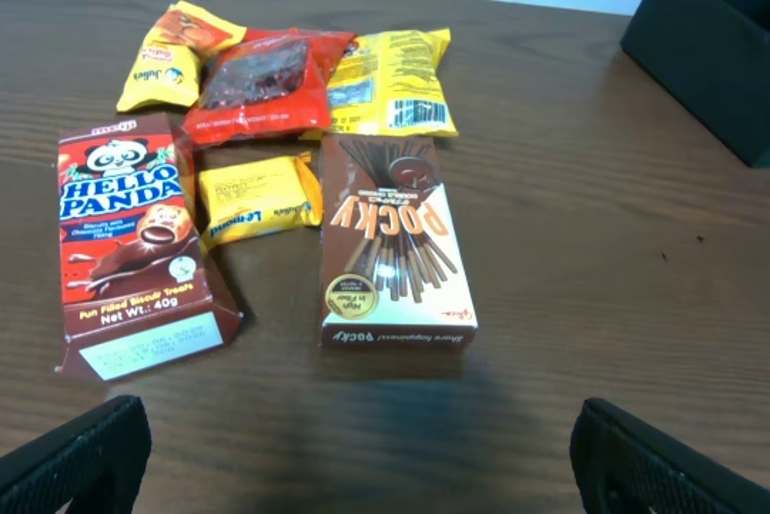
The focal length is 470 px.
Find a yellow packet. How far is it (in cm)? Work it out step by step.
Location: (260, 194)
Edge pixels: (206, 209), (318, 187)
Size in pixels = sqrt((318 - 206)**2 + (209 - 187)**2) = 114 px
True size ~ 6.5 cm
Distance from the camera = focal length * true size / size in pixels = 470 * 6.5 / 114 = 26.8 cm
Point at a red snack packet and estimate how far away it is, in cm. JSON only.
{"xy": [263, 100], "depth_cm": 30.7}
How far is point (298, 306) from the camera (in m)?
0.250
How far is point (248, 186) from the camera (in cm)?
26.8
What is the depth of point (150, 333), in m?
0.197
